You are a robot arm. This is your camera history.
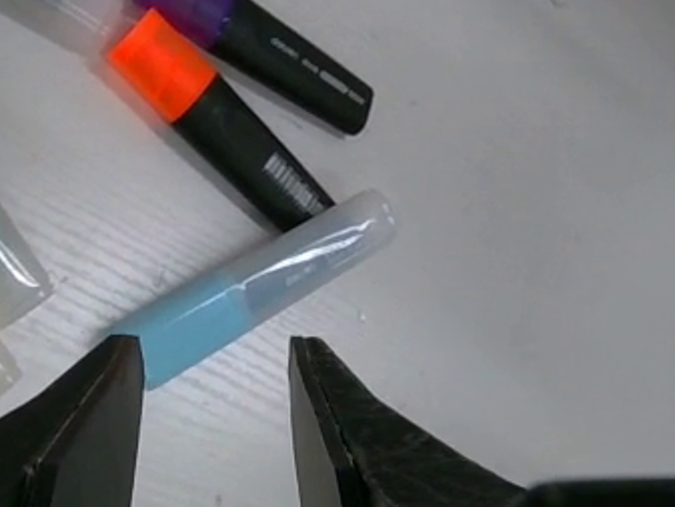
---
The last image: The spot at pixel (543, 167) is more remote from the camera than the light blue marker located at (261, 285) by 137 millimeters.
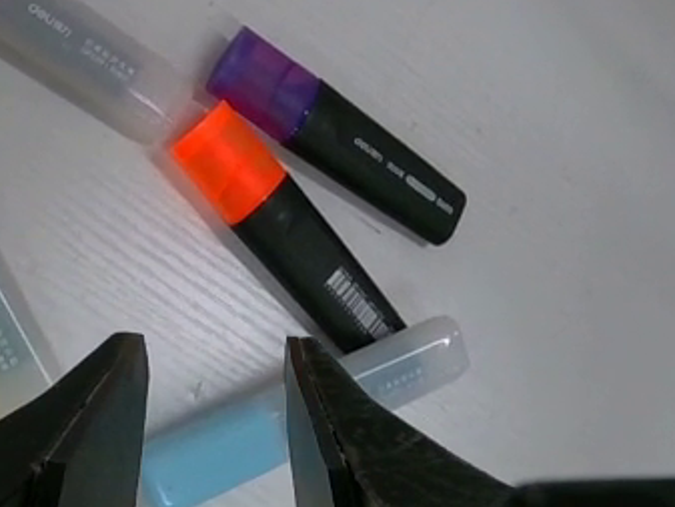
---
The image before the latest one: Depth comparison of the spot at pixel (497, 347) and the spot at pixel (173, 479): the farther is the spot at pixel (497, 347).
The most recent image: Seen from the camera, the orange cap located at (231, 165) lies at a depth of 246 millimeters.
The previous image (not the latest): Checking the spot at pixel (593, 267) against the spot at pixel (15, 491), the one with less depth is the spot at pixel (15, 491).
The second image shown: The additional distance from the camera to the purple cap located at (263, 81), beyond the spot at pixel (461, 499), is 181 millimeters.
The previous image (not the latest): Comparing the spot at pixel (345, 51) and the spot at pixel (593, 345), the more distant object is the spot at pixel (593, 345).
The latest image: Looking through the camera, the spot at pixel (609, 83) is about 357 millimeters away.
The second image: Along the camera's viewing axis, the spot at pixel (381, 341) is 263 millimeters out.
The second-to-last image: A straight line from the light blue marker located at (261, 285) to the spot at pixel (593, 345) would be 208 millimeters long.
